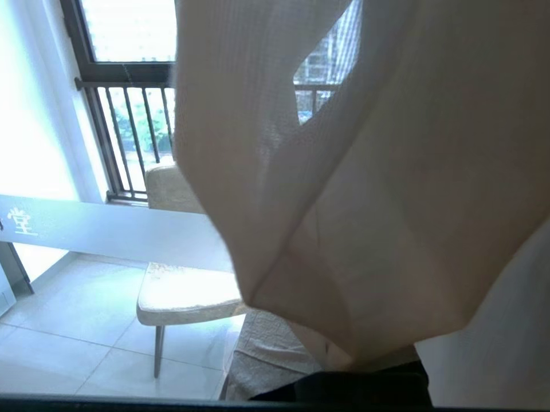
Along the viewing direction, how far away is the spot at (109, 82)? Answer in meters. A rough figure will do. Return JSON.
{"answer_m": 2.14}
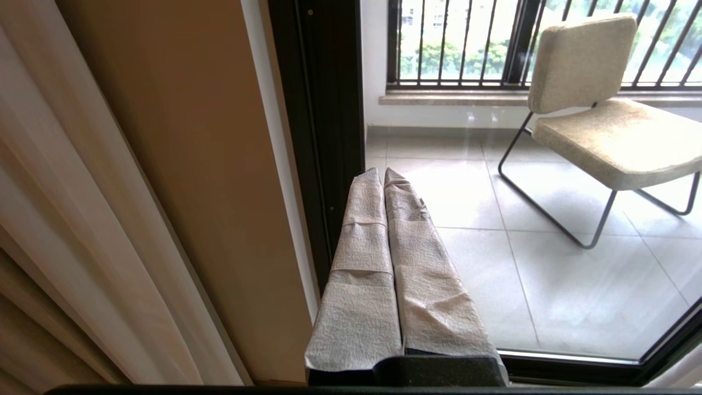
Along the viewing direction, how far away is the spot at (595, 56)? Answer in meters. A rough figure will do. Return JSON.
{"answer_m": 1.56}
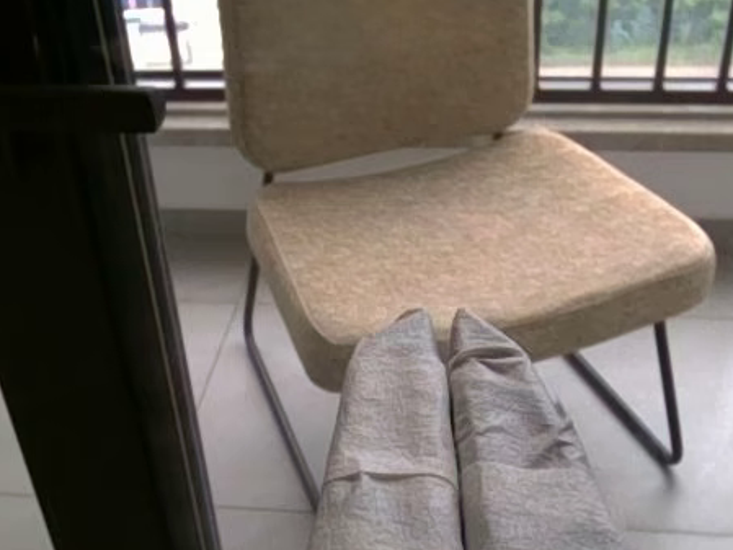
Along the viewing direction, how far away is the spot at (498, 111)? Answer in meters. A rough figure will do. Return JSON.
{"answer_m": 1.80}
